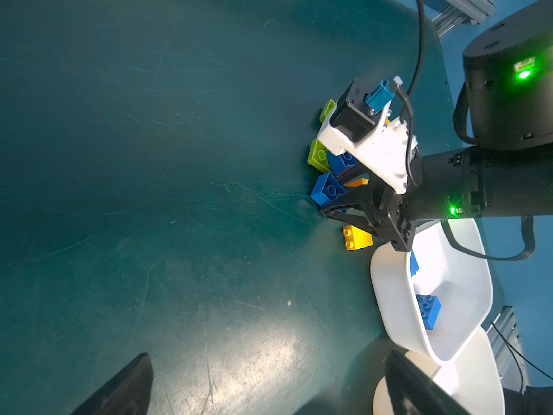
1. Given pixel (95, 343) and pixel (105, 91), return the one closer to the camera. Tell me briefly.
Should be pixel (95, 343).
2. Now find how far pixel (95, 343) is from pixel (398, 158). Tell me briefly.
~0.273 meters
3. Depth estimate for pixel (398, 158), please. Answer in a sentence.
Pixel (398, 158) sits about 0.201 meters away.
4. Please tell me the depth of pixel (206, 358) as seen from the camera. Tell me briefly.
About 0.200 meters.
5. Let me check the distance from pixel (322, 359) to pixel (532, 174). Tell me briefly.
Somewhere around 0.245 meters.
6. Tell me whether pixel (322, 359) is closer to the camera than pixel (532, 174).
No.
